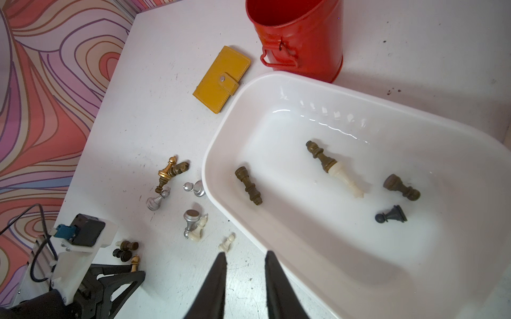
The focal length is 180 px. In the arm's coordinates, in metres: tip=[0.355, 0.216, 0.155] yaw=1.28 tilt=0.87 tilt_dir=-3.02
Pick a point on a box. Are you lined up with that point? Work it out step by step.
Box: at (240, 110)
Spot straight below the gripper: (297, 238)
Error right in the image ≈ -0.057 m
Error up in the image ≈ 0.153 m
Image right, in the arm's axes = (cos(yaw), sin(yaw)) = (cos(1.28), sin(1.28)) = (0.287, 0.958)
Image up, in the arm's axes = (-sin(yaw), cos(yaw)) = (-0.958, 0.287)
Move = error right × image right + error up × image up = -0.057 × (0.287, 0.958) + 0.153 × (-0.958, 0.287) = (-0.163, -0.011) m
New position = tip + move = (0.355, 0.216) + (-0.163, -0.011) = (0.192, 0.205) m
Length of the move = √((-0.163)² + (-0.011)²) = 0.163 m
Lined up (within 0.02 m)? 0.163 ≥ 0.02, so no
